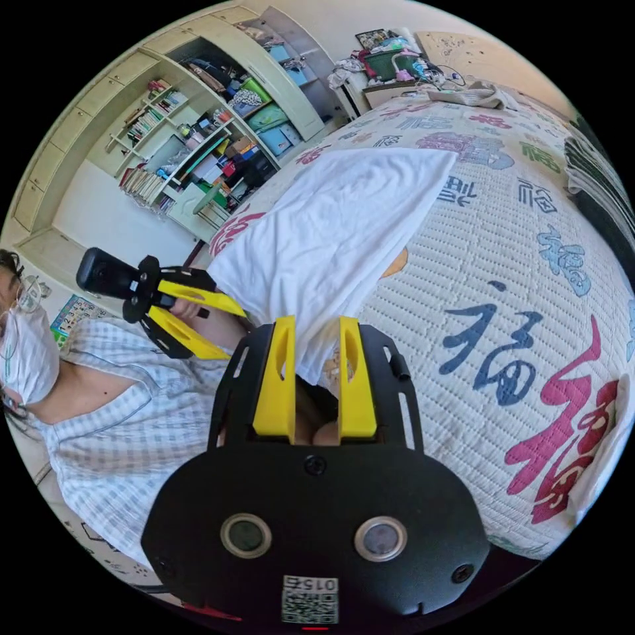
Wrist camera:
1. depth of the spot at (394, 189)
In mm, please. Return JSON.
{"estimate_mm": 210}
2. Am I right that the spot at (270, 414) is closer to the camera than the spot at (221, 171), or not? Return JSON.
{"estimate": true}
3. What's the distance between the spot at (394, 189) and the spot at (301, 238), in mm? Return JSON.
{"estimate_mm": 151}
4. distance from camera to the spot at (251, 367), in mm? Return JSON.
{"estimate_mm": 80}
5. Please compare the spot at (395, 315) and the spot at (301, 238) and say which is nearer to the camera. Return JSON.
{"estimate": "spot at (395, 315)"}
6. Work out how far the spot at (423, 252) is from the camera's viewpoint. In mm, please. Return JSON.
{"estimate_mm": 169}
